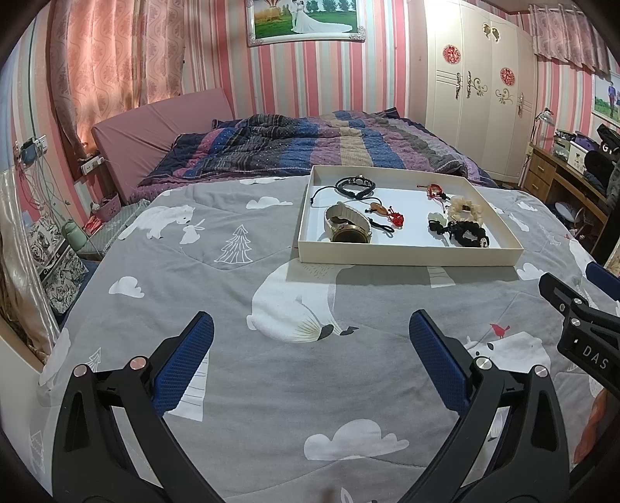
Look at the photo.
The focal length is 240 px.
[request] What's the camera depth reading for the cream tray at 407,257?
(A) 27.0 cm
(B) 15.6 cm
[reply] A
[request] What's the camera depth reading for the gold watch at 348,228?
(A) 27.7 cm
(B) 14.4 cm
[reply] A
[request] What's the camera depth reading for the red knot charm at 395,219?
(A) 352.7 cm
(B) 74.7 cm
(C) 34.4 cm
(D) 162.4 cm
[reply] C
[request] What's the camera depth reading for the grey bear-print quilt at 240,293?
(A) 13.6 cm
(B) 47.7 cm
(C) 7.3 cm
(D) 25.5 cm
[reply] D
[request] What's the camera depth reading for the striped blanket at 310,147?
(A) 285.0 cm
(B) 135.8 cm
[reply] B
